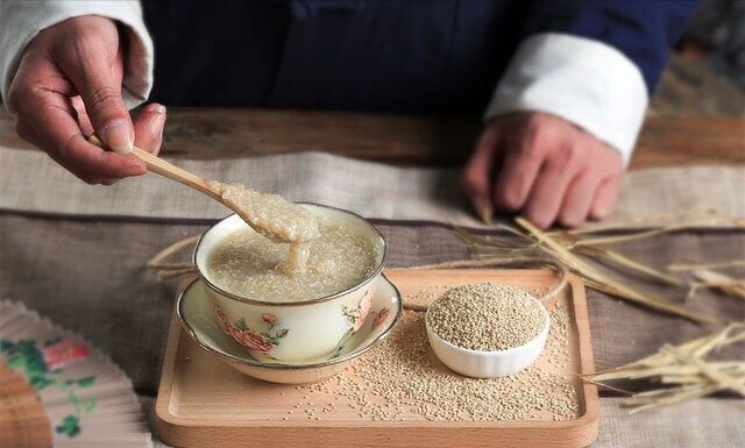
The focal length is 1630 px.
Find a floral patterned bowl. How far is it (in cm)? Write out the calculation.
Pixel: (274, 370)
Opposite edges: (190, 335), (392, 328)
Apparent span = sqrt((392 - 190)^2 + (335 - 328)^2) = 202 px
True span ≈ 12.2 cm
Depth = focal length * true span / apparent span = 1630 * 12.2 / 202 = 98.4 cm
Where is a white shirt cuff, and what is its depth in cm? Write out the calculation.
Pixel: (576, 87)
Opposite edges: (509, 66), (645, 108)
Apparent span = sqrt((645 - 509)^2 + (108 - 66)^2) = 142 px
True span ≈ 10.9 cm
Depth = focal length * true span / apparent span = 1630 * 10.9 / 142 = 125.1 cm
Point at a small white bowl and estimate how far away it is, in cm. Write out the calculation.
Pixel: (489, 357)
Opposite edges: (438, 357), (543, 350)
Apparent span = sqrt((543 - 438)^2 + (357 - 350)^2) = 105 px
True span ≈ 6.2 cm
Depth = focal length * true span / apparent span = 1630 * 6.2 / 105 = 96.2 cm
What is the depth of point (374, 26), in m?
1.366
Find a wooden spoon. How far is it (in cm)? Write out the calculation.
Pixel: (196, 185)
Opposite edges: (91, 136), (291, 241)
Apparent span = sqrt((291 - 91)^2 + (241 - 136)^2) = 226 px
True span ≈ 12.6 cm
Depth = focal length * true span / apparent span = 1630 * 12.6 / 226 = 90.9 cm
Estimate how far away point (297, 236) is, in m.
0.930
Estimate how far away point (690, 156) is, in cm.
129.1
